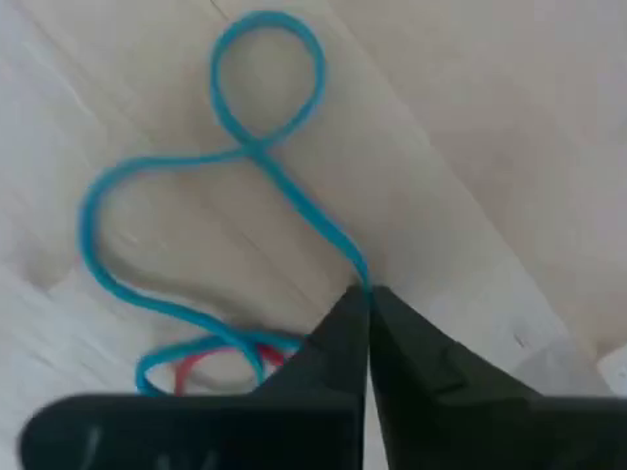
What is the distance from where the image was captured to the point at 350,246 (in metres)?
0.102

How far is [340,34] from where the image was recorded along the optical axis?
3.43 inches

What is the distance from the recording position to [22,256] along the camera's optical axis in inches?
4.06

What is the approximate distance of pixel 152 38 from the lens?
0.284 ft

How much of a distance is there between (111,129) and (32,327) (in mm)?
58

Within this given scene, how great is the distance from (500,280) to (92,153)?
10.3 cm

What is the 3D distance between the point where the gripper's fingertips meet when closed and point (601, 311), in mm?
66

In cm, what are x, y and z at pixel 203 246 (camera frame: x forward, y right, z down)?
(10.3, -2.7, 0.3)

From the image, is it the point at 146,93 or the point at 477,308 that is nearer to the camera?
the point at 146,93

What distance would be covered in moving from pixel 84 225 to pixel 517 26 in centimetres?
10.5

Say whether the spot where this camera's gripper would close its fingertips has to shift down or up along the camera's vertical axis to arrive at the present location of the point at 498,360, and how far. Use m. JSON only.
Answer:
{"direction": "down", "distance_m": 0.018}

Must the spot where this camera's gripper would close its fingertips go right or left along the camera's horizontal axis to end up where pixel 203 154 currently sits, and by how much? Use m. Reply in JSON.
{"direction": "left", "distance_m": 0.038}

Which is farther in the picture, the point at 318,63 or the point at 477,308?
the point at 477,308

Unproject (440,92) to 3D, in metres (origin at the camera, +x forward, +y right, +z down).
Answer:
(0.092, 0.028, -0.031)

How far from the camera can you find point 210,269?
0.347ft

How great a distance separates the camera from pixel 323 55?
0.088 metres

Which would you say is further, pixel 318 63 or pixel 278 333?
pixel 278 333

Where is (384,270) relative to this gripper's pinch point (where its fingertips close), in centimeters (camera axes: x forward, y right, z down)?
(-0.2, 0.5, -0.9)

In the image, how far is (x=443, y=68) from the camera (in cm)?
9.0

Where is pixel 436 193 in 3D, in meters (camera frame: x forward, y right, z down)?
(0.100, 0.029, -0.010)

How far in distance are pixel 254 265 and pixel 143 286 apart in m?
0.028

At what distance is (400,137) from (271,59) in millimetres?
33

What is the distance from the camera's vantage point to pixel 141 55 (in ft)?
0.287

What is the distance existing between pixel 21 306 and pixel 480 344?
0.121 meters

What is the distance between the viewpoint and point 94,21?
85 mm
